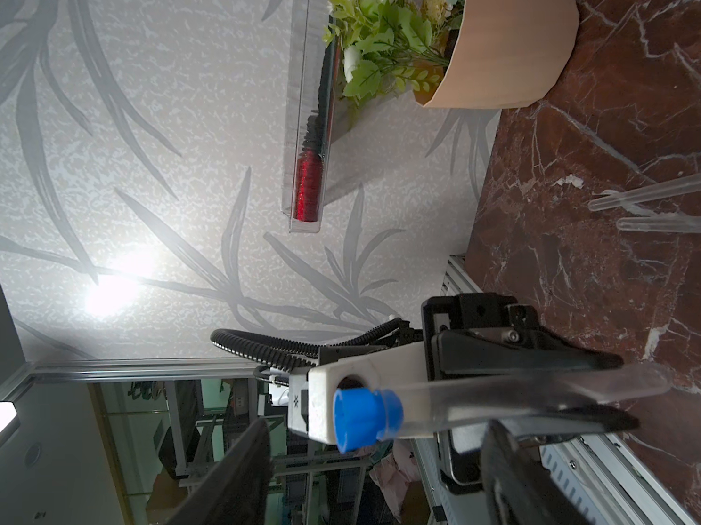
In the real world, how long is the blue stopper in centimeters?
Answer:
2 cm
